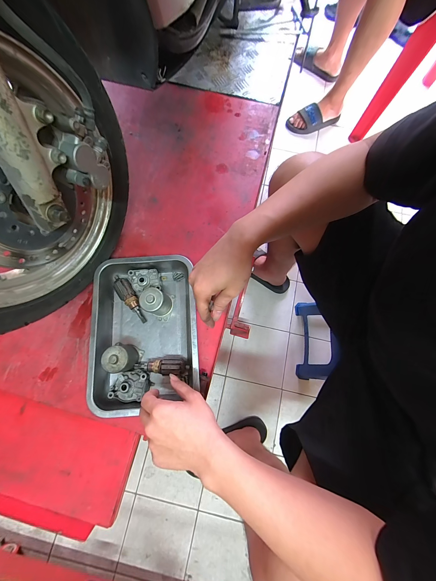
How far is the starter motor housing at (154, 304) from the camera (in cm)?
46.3
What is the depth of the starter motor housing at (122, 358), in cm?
44.0
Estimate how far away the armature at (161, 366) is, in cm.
44.9
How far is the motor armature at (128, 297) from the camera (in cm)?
48.9
